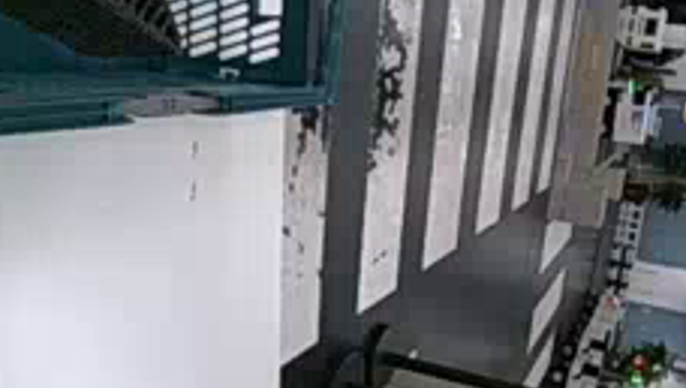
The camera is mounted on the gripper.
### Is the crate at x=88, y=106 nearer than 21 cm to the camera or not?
no

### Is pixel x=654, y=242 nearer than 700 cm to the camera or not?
no

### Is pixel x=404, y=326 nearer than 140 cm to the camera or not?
no

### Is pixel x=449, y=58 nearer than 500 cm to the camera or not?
yes

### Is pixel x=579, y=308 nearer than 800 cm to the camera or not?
no

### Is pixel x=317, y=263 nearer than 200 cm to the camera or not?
no

